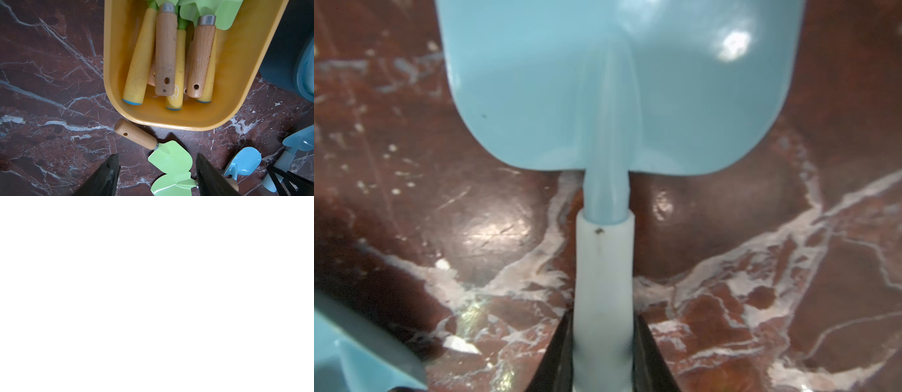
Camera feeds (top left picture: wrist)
1. Which of the surface at x=100, y=99 and the yellow box @ x=238, y=84 is the camera farther from?
A) the surface at x=100, y=99
B) the yellow box @ x=238, y=84
A
2. So how far away from us is the surface at x=150, y=27 in this picture?
A) 6.5 cm
B) 12.2 cm
B
3. Please tell me the depth of the surface at x=262, y=141 as seen from the camera.
A) 44.8 cm
B) 24.9 cm
C) 13.9 cm
B
4. Compared with the surface at x=89, y=84, is the surface at x=150, y=10 closer to the camera?
A) Yes
B) No
A
5. Give the 3D distance separating the surface at x=150, y=27 and the yellow box @ x=238, y=84.
A) 12.6 cm
B) 20.8 cm
A
6. Quick one: depth of the surface at x=276, y=91?
A) 9.8 cm
B) 21.1 cm
B
7. Check whether the distance from the camera to the surface at x=147, y=6 exceeds 7 cm.
A) No
B) Yes
B
